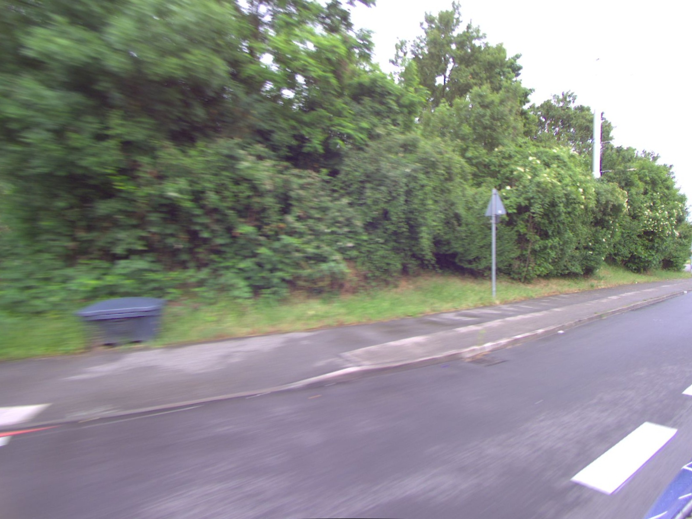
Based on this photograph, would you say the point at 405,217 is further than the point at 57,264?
Yes

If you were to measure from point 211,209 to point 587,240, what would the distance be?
17.0 metres

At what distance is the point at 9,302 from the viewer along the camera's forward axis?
315 inches

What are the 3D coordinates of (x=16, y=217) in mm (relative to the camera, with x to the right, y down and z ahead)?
(-6324, -769, 8324)

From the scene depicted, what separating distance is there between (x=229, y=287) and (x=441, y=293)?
239 inches

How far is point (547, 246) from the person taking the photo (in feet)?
52.7

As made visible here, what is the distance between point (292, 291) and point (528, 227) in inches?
383

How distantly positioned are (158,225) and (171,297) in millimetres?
1412

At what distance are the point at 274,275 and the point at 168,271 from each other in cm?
223

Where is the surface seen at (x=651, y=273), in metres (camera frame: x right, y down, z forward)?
(19.14, 0.86, 26.59)

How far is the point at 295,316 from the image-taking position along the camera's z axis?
8420mm

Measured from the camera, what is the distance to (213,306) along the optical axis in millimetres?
7821

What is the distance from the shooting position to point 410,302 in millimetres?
10406

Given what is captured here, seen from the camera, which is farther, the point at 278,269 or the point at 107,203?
the point at 278,269

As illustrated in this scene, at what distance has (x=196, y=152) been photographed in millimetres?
9030

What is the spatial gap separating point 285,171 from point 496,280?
857 cm

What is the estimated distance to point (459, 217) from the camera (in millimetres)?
13355

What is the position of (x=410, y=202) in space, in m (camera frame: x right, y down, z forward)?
(1.64, -1.40, 10.93)

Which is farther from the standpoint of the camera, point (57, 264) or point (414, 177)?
point (414, 177)

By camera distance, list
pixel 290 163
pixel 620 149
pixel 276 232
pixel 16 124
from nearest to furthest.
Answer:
pixel 16 124
pixel 276 232
pixel 290 163
pixel 620 149

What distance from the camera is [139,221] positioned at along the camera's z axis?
8912mm

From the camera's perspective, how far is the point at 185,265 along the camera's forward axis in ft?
31.5

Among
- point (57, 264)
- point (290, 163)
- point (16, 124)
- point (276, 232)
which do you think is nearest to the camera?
point (16, 124)
